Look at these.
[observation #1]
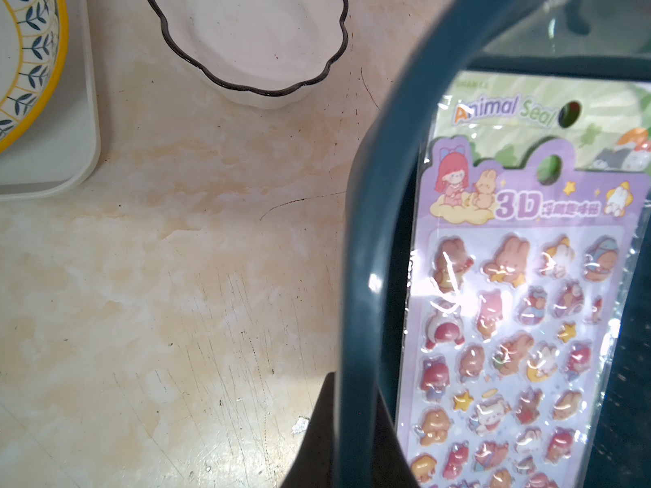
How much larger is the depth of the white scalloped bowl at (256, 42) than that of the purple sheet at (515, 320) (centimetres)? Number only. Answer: 11.7
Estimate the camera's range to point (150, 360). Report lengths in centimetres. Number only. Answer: 20.2
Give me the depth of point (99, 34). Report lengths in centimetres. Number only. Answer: 20.9
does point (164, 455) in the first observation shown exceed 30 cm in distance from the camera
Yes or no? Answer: No.
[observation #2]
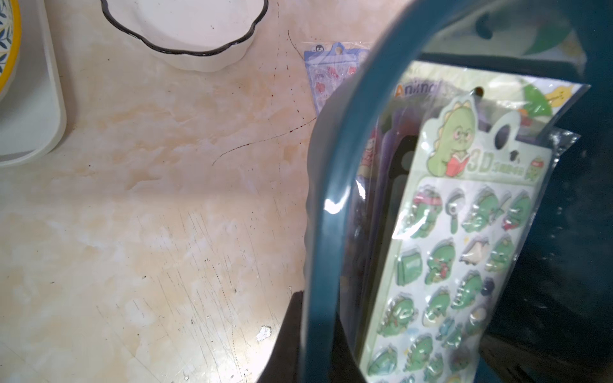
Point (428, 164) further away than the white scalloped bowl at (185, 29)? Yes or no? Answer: No.
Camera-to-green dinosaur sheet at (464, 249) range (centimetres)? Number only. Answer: 10.3
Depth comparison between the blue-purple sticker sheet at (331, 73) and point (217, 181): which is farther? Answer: blue-purple sticker sheet at (331, 73)
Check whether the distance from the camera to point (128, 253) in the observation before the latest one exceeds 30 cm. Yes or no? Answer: No.
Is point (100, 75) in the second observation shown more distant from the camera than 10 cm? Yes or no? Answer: Yes.
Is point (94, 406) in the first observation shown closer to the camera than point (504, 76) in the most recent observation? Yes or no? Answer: No.
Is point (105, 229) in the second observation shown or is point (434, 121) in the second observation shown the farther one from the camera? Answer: point (105, 229) in the second observation shown
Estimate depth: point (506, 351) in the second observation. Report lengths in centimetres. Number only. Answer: 12.6
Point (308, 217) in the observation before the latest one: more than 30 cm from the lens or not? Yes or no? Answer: No.
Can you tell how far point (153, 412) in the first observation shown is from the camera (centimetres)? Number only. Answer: 20.0
